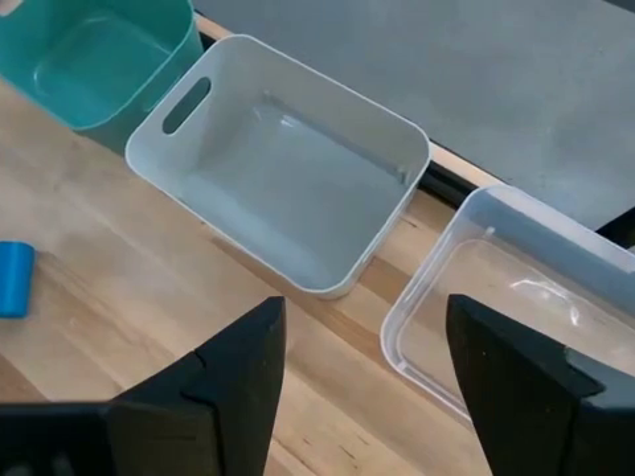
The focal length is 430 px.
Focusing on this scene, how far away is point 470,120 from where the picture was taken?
1.331 m

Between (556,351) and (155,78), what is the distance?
0.349 meters

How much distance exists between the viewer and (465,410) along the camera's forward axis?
1.037 feet

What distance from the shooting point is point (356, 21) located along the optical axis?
1.502m

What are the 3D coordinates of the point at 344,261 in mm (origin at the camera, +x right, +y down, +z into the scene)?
(23, 19, 356)

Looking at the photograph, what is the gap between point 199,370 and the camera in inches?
2.67

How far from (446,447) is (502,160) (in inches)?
44.95

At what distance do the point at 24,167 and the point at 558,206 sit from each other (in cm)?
126.2

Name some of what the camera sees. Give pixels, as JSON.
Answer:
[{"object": "clear bin", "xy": [561, 329]}]

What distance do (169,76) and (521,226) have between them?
30.0 centimetres

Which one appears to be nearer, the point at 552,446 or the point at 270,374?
the point at 552,446

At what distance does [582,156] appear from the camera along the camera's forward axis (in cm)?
125.7

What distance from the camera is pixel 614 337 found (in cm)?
31.4

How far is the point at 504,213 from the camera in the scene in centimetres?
30.2

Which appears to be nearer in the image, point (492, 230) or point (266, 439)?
point (266, 439)

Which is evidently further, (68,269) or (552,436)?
(68,269)

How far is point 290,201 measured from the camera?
0.379 meters

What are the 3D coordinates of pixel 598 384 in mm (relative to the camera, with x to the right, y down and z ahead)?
(41, 21, 60)
